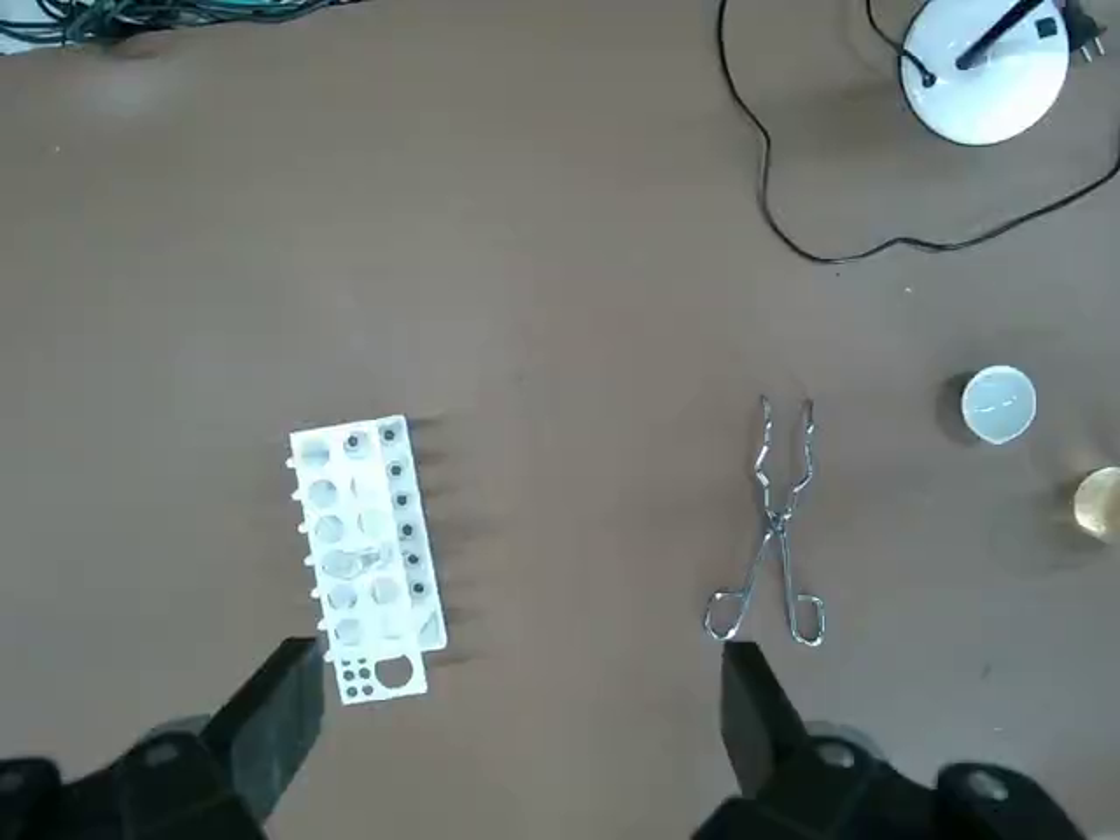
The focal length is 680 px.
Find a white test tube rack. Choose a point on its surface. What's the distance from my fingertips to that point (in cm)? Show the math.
Where the fingertips would meet: pixel (527, 650), depth ~ 15.6 cm
White test tube rack: pixel (363, 536), depth ~ 53.8 cm
Ahead = object depth - fingertip depth = 53.8 - 15.6 = 38.2 cm
Right of the fingertips ~ -15.0 cm
Down from the fingertips ~ 3.4 cm
Distance = sqrt(ahead**2 + right**2 + down**2) = sqrt(38.2**2 + (-15.0)**2 + 3.4**2) = 41.2 cm
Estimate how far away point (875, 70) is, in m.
0.594
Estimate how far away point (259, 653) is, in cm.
63.6
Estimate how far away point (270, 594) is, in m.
0.633
